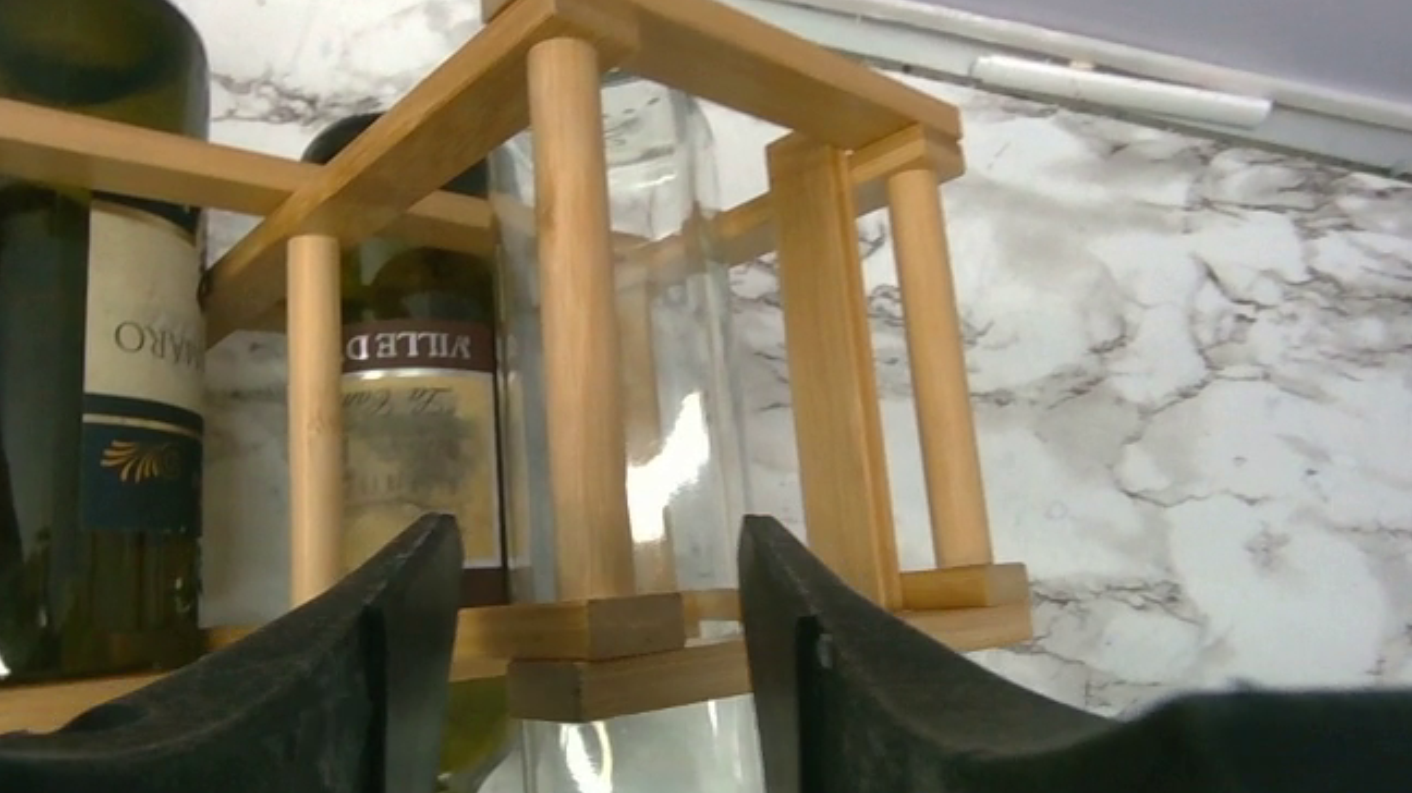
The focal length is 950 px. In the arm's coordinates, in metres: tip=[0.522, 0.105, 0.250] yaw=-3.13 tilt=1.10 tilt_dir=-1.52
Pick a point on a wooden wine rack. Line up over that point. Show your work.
Wooden wine rack: at (602, 652)
Spot straight below the gripper: (603, 533)
Offset right in the image ≈ 0.000 m
Offset up in the image ≈ -0.019 m
Image right, in the arm's axes = (cos(yaw), sin(yaw)) = (cos(-3.13), sin(-3.13)) = (-1.000, -0.012)
Image up, in the arm's axes = (-sin(yaw), cos(yaw)) = (0.012, -1.000)
Move = offset right * image right + offset up * image up = 0.000 * (-1.000, -0.012) + (-0.019) * (0.012, -1.000) = (0.000, 0.019) m
Target = tip + move = (0.522, 0.105) + (0.000, 0.019) = (0.522, 0.124) m
Distance to move = sqrt(0.000^2 + 0.019^2) = 0.019 m
Lined up before moving (within 0.02 m)? 0.019 < 0.02, so yes
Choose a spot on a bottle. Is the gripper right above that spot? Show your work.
Bottle: at (31, 482)
Spot straight below the gripper: (603, 533)
Offset right in the image ≈ -0.138 m
Offset up in the image ≈ 0.018 m
Image right, in the arm's axes = (cos(yaw), sin(yaw)) = (cos(-3.13), sin(-3.13)) = (-1.000, -0.012)
Image up, in the arm's axes = (-sin(yaw), cos(yaw)) = (0.012, -1.000)
Move = offset right * image right + offset up * image up = -0.138 * (-1.000, -0.012) + 0.018 * (0.012, -1.000) = (0.138, -0.016) m
Target = tip + move = (0.522, 0.105) + (0.138, -0.016) = (0.660, 0.089) m
Distance to move = sqrt(0.138^2 + (-0.016)^2) = 0.139 m
Lined up (within 0.02 m)? 0.139 >= 0.02, so no
